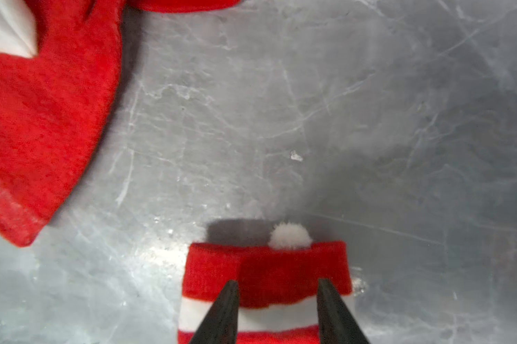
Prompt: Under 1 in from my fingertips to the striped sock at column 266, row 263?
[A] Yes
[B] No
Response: [A] Yes

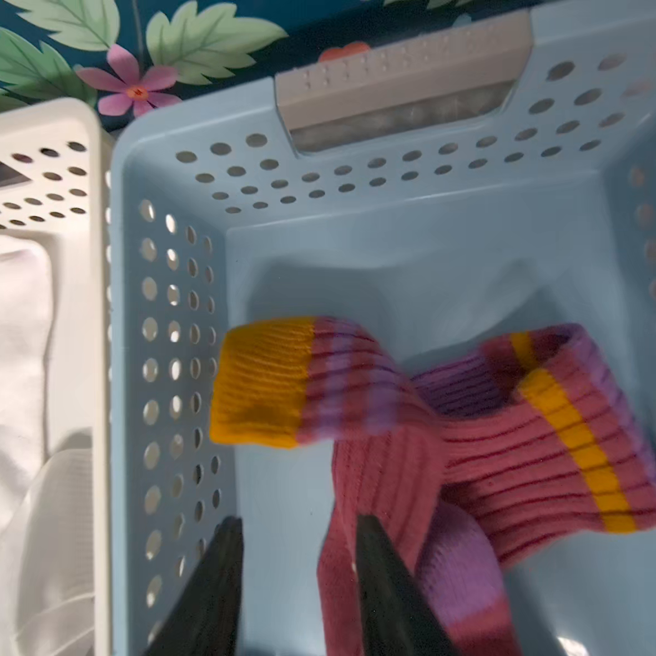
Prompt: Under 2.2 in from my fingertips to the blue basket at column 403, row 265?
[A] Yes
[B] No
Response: [B] No

